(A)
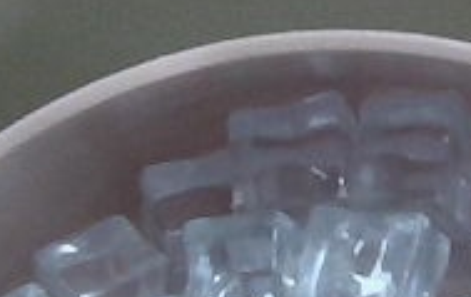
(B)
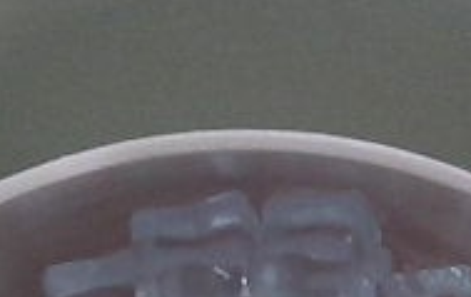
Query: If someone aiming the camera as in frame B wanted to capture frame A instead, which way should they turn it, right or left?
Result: left
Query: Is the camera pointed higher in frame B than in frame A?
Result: yes
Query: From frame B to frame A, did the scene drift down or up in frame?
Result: up
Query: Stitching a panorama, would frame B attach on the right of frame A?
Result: yes
